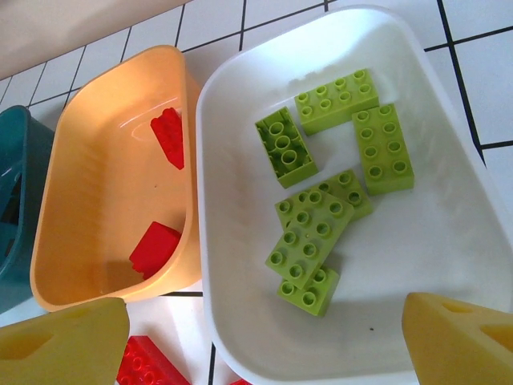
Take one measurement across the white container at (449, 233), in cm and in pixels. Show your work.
True size ≈ 16.7 cm
Opposite edges: (198, 204), (495, 191)
Size in the image = √((495 - 198)² + (204 - 191)²) = 297 px
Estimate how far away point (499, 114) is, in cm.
22.4
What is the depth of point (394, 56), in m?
0.229
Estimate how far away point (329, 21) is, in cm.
23.9
